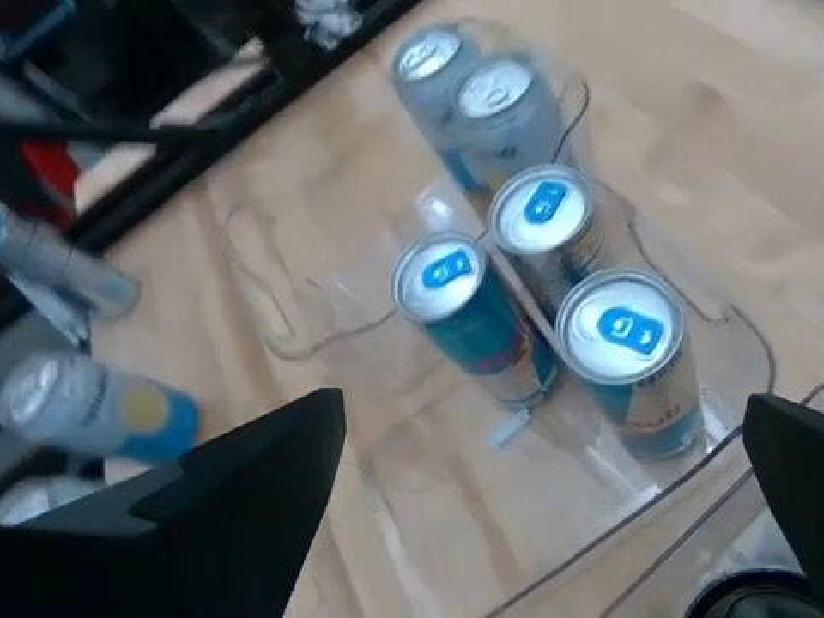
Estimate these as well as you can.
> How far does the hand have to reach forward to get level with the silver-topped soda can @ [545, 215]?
166mm
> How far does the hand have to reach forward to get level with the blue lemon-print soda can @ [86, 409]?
241mm
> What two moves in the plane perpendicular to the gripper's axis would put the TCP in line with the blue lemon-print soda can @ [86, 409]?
left 299mm, down 144mm
